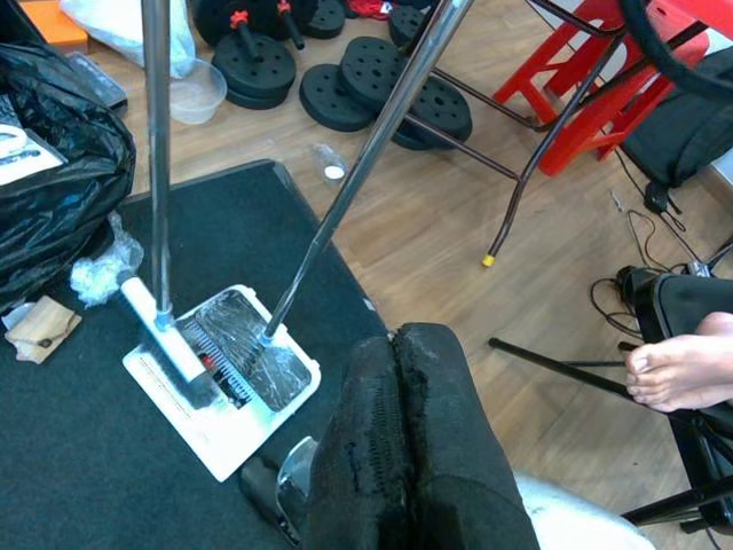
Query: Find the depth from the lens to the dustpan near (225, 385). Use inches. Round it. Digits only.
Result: 31
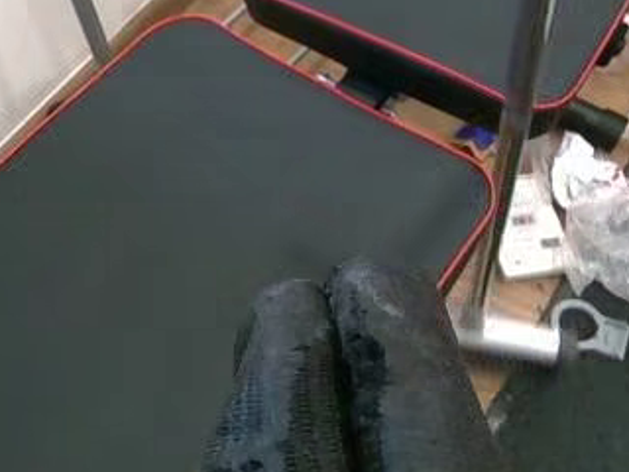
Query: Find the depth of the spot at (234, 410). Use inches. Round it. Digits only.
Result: 3
